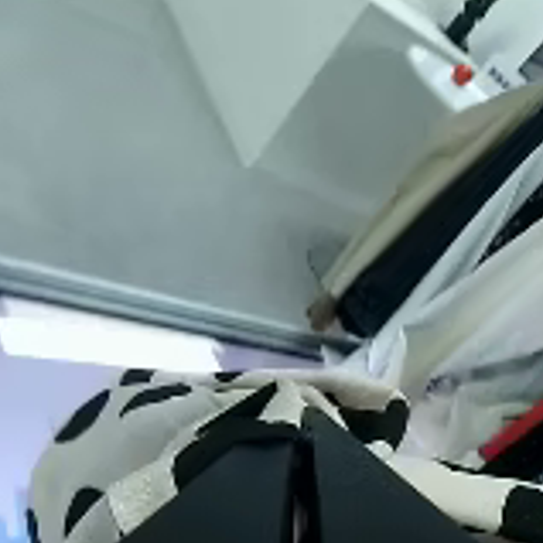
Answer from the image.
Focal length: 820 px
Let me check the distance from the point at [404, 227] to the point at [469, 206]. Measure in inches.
4.7 inches

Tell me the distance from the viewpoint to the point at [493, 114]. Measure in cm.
138.9 centimeters

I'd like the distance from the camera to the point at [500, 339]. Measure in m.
1.202 meters

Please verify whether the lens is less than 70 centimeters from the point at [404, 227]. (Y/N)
N

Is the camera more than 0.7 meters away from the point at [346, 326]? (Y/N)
Y

